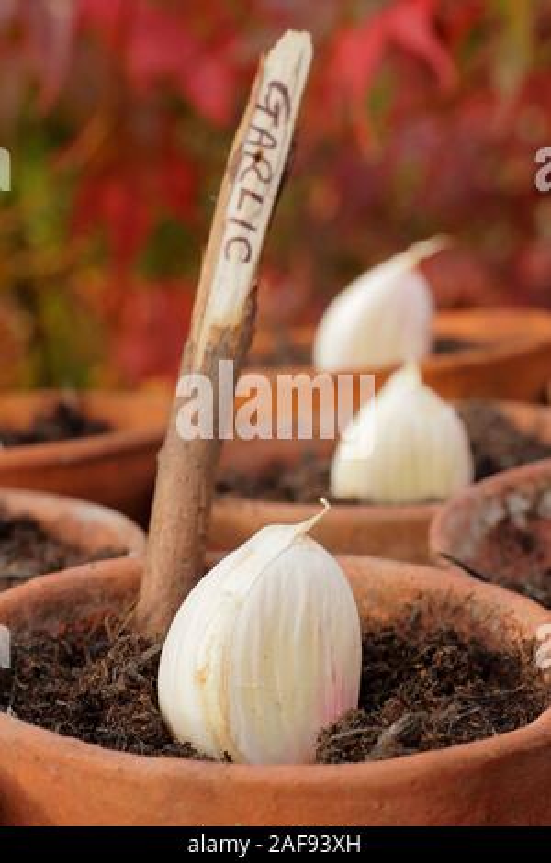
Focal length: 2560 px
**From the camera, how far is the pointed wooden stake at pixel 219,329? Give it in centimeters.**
35.4 cm

